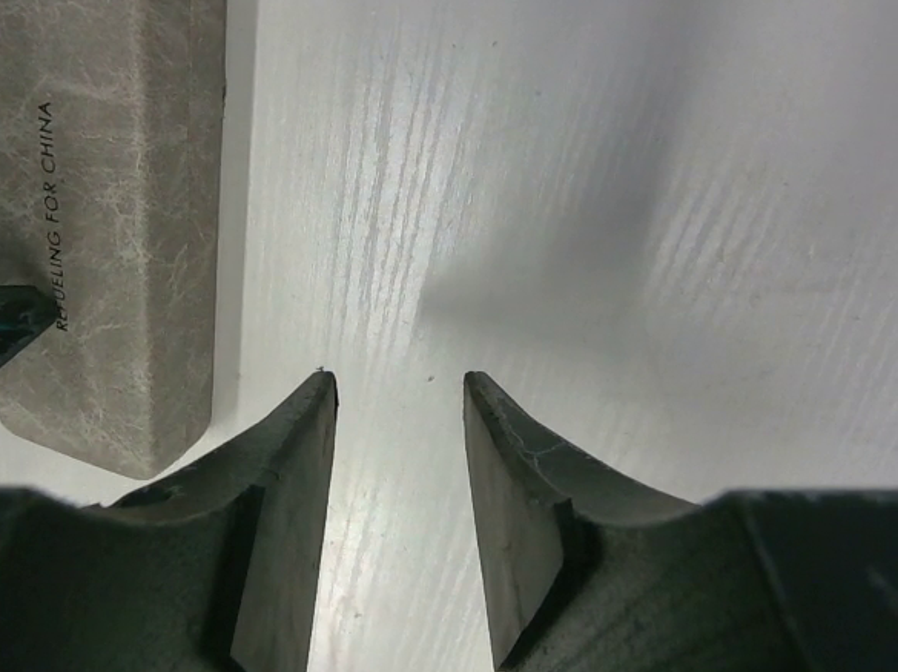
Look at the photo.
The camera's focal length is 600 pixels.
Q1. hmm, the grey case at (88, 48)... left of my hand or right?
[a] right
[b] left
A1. b

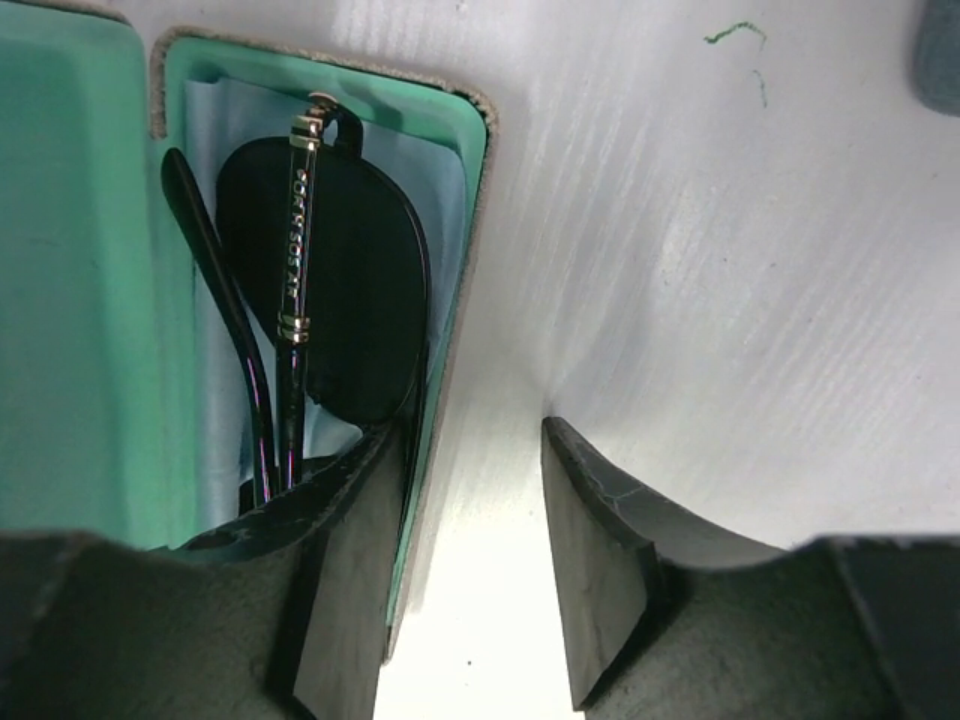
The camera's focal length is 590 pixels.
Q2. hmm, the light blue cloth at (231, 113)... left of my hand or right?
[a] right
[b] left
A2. b

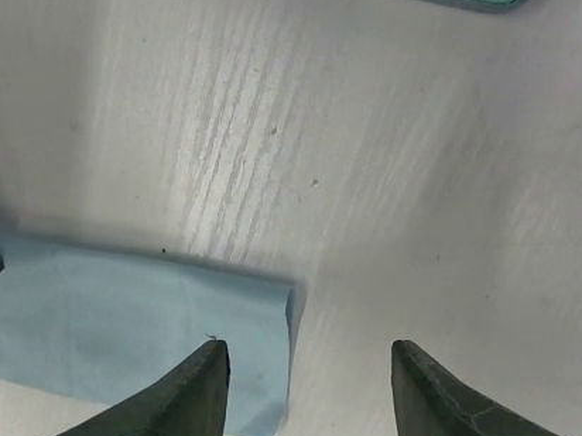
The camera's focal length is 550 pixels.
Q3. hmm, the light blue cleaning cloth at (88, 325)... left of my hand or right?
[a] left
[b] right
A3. a

